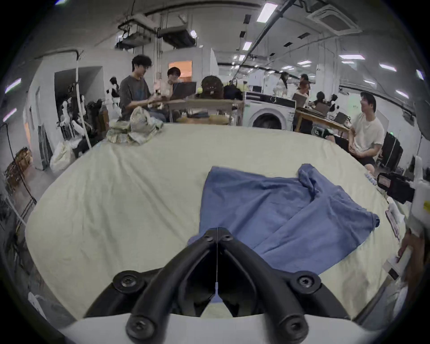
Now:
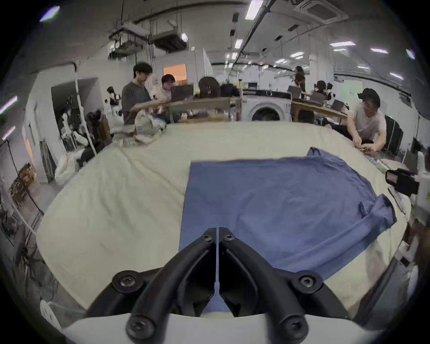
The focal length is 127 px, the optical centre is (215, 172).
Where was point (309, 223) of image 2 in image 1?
[301, 251]
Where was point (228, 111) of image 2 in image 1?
[229, 114]
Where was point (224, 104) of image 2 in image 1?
[226, 106]
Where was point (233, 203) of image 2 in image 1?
[221, 223]
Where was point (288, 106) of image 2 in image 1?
[291, 114]
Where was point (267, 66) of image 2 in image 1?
[273, 71]
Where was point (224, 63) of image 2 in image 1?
[231, 64]
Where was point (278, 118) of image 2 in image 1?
[280, 126]
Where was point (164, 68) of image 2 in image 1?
[169, 63]
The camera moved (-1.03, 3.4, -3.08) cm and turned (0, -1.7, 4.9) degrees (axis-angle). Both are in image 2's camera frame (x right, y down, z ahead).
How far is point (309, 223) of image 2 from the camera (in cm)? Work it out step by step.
Match in image 1: (301, 251)
Lens distortion: too large to triangulate
Estimated depth ≈ 21.1 cm
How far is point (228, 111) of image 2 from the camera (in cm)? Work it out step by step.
Match in image 1: (229, 114)
Lens distortion: too large to triangulate
Estimated depth ≈ 148.7 cm
